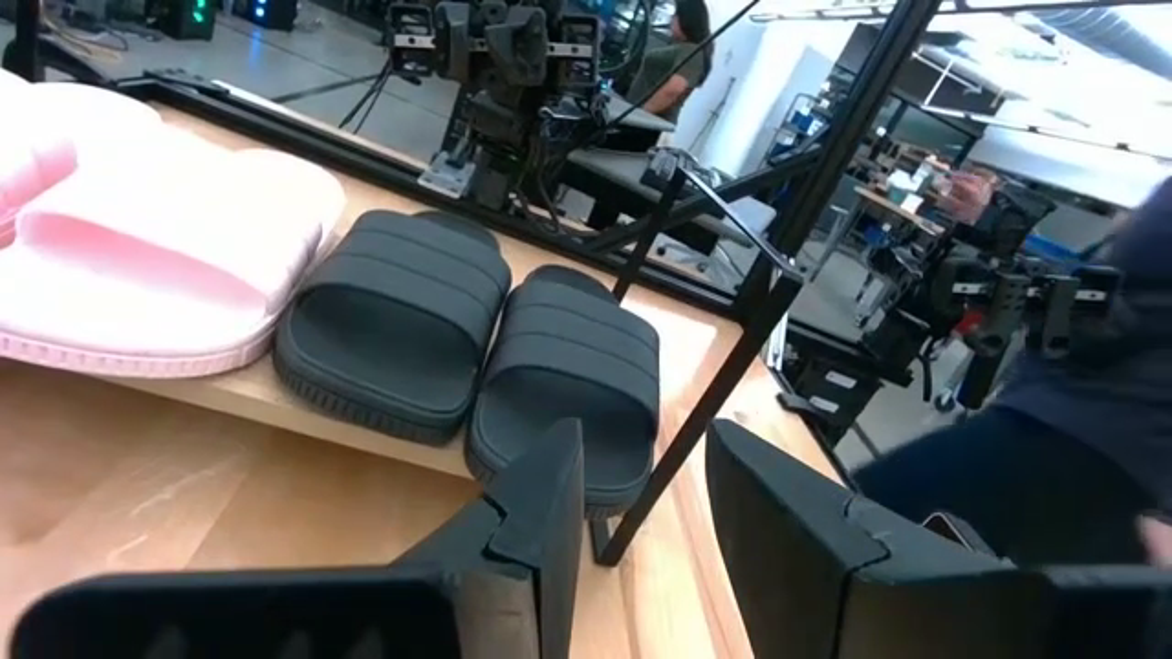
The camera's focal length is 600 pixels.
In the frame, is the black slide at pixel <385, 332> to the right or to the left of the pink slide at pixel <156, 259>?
Right
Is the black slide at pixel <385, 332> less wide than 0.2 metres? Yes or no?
Yes
